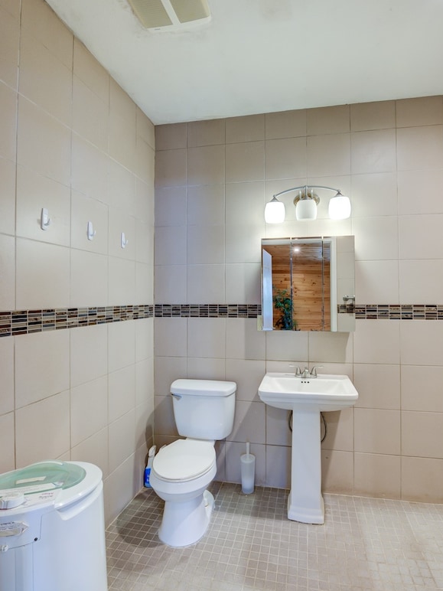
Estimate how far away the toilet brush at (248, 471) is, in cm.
215.2
